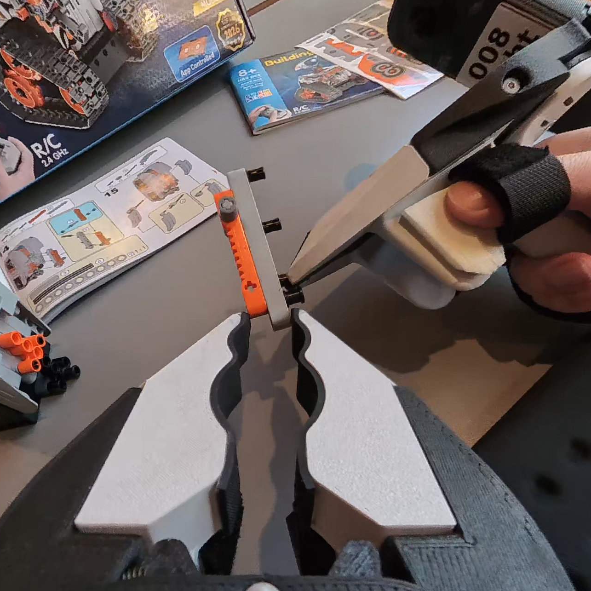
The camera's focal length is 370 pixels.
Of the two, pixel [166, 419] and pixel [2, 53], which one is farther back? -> Pixel [2, 53]
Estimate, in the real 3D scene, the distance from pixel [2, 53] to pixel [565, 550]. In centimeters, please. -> 44.5 centimeters
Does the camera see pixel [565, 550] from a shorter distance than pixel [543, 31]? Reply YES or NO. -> YES
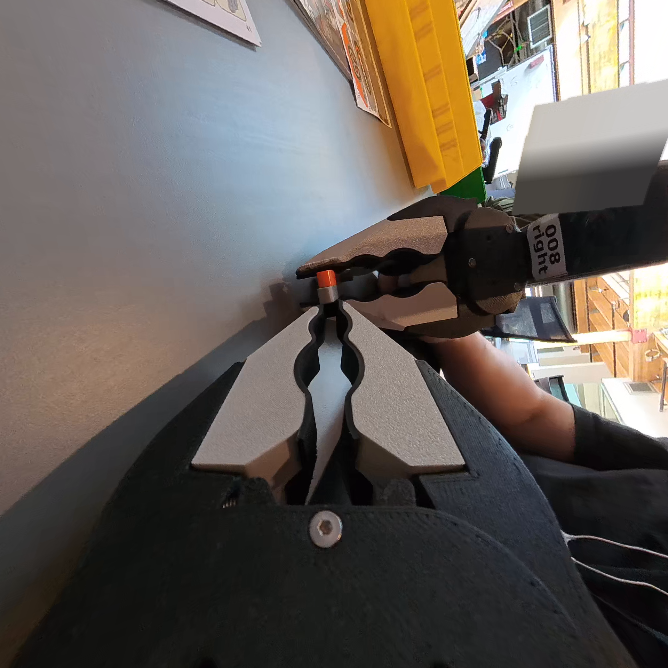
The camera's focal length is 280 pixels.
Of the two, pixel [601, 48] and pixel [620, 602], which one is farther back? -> Pixel [601, 48]
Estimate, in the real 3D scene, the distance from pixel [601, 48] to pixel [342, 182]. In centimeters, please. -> 716.7 centimeters
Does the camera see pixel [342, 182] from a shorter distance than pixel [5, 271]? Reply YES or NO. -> NO
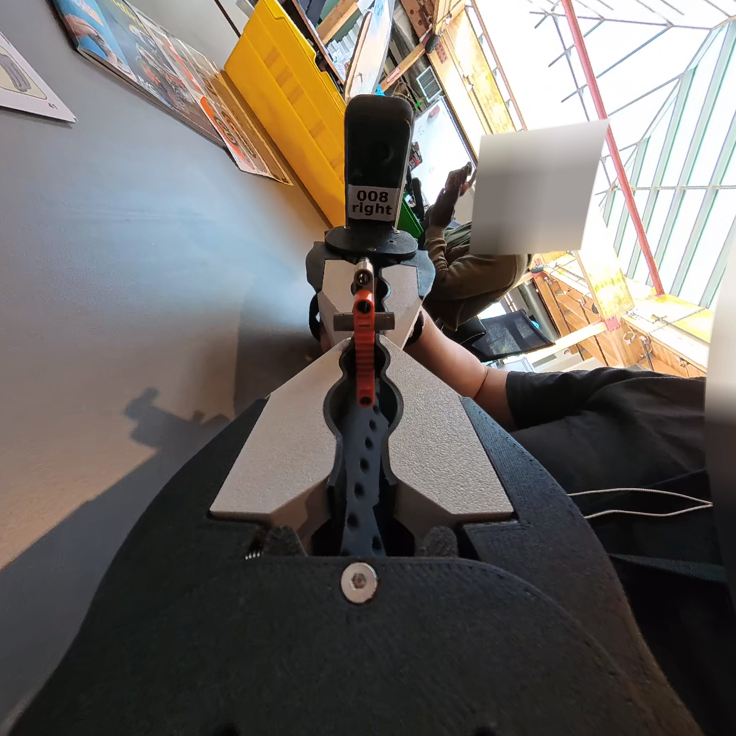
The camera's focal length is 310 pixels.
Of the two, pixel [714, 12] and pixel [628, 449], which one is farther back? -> Pixel [714, 12]
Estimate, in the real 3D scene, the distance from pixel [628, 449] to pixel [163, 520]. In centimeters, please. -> 35.0 centimeters
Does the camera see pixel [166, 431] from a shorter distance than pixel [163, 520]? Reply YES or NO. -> NO
